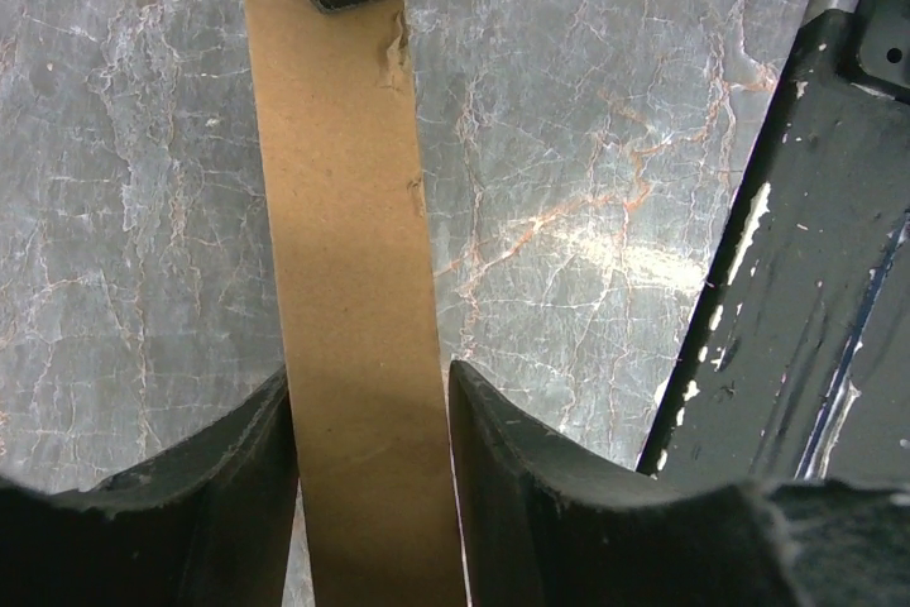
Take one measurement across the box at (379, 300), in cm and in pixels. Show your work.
True span ~ 2.9 cm
Edge pixels: (280, 312), (434, 294)
Span in the image = sqrt((434 - 280)**2 + (312 - 294)**2) = 155 px
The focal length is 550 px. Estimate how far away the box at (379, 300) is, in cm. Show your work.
Depth = focal length * true span / span in the image = 550 * 2.9 / 155 = 10.3 cm
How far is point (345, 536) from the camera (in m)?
0.109
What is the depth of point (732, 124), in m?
0.233
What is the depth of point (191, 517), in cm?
6.1
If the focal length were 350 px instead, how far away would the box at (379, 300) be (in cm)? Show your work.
Depth = focal length * true span / span in the image = 350 * 2.9 / 155 = 6.5 cm
